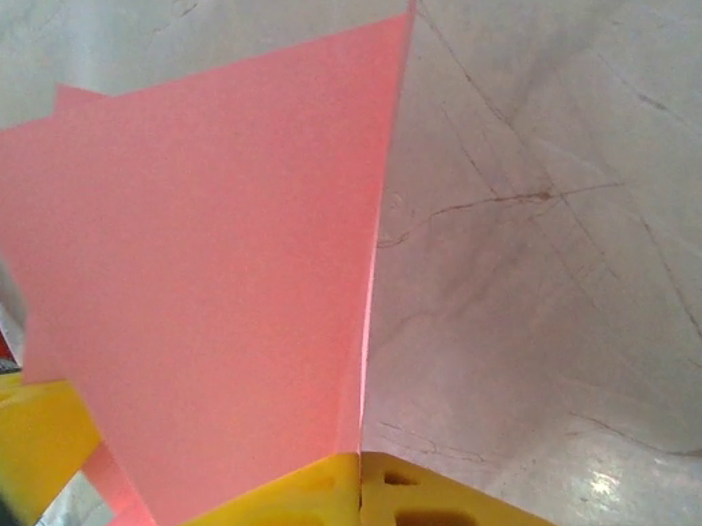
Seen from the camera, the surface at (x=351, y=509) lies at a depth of 6.9 centimetres.
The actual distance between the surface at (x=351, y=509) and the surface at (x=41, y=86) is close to 26.2 centimetres.
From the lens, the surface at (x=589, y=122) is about 9.5 centimetres away.
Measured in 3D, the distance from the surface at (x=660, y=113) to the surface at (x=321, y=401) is 9.8 centimetres.
